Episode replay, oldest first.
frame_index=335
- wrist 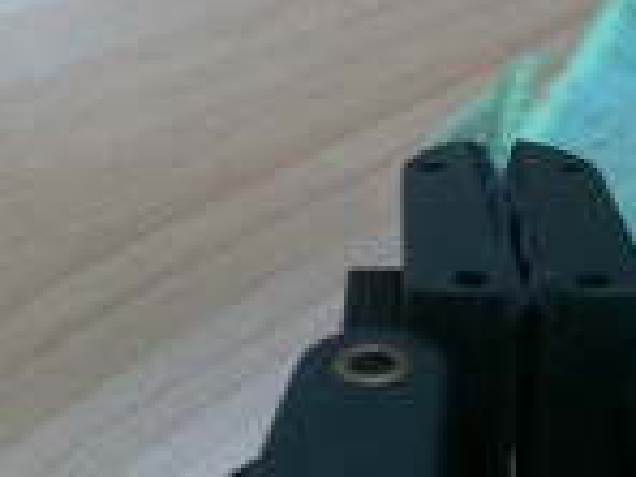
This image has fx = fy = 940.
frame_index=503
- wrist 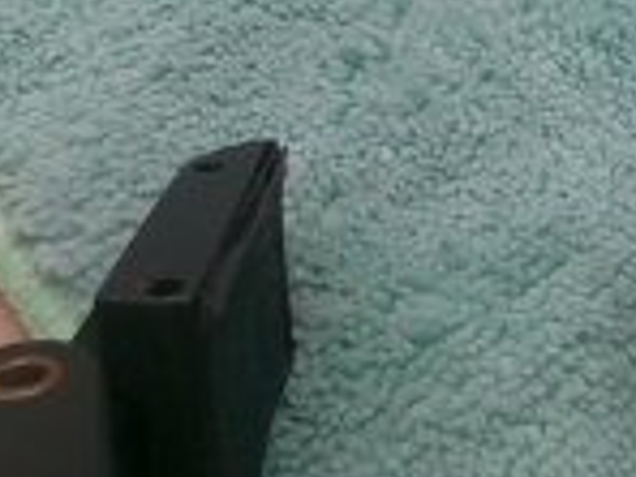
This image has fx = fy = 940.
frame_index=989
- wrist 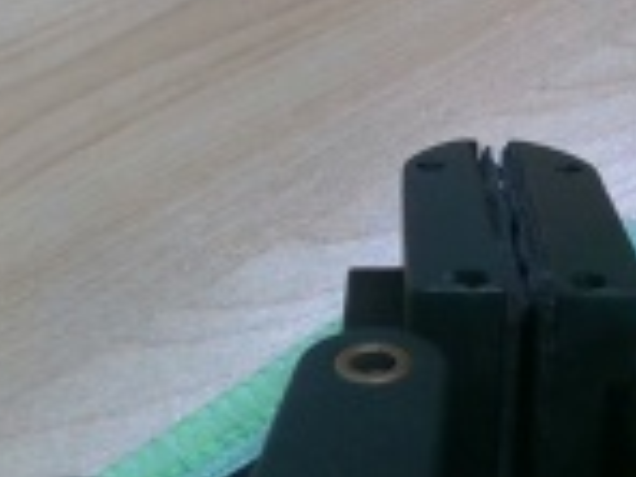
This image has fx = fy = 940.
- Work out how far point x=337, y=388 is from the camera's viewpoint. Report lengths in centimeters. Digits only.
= 7.5
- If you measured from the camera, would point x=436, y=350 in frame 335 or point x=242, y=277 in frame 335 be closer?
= point x=436, y=350 in frame 335
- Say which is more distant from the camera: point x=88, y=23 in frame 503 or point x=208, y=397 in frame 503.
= point x=88, y=23 in frame 503
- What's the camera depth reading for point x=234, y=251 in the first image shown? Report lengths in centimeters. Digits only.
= 18.1
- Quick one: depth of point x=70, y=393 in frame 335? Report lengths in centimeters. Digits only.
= 16.2
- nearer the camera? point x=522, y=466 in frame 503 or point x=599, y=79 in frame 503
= point x=522, y=466 in frame 503
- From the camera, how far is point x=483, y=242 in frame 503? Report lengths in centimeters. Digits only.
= 10.1
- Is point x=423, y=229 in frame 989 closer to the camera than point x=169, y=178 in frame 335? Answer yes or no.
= yes
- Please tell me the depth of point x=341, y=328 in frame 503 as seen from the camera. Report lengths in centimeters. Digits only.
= 9.7
